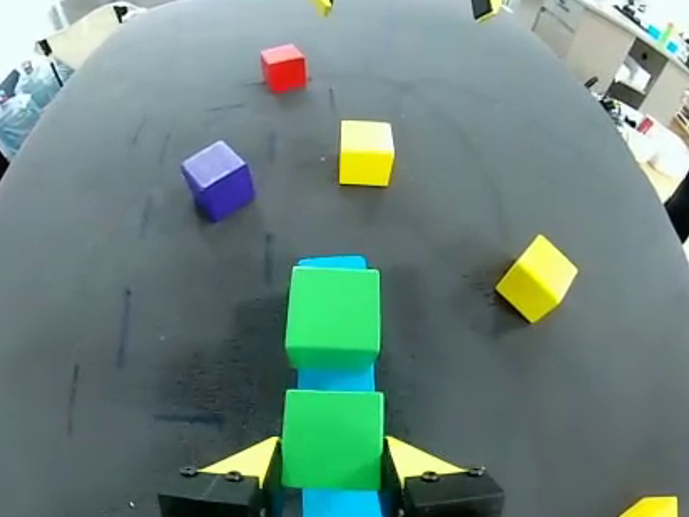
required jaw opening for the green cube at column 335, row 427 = 29 mm.
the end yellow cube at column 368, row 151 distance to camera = 184 mm.
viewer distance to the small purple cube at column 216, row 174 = 175 mm.
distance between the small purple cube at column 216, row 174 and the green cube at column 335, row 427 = 147 mm.
